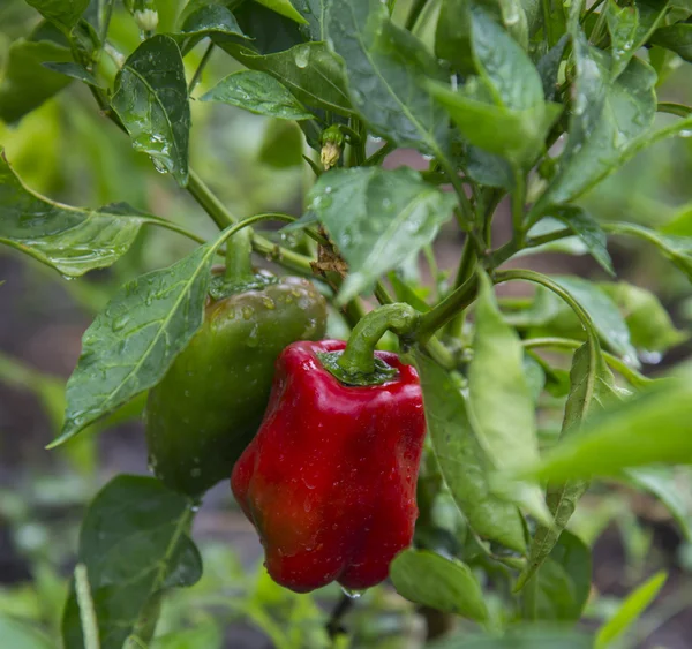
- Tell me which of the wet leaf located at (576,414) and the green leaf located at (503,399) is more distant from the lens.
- The farther one is the wet leaf.
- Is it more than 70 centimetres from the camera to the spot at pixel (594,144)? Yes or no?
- no
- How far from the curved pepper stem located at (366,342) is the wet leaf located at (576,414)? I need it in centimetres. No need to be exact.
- ~9 centimetres
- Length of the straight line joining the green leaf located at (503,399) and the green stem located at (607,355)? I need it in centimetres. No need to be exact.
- The distance is about 16 centimetres.
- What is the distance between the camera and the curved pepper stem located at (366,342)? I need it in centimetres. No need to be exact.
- It's roughly 51 centimetres from the lens.
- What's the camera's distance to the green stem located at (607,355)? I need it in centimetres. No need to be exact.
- The camera is 54 centimetres from the green stem located at (607,355).
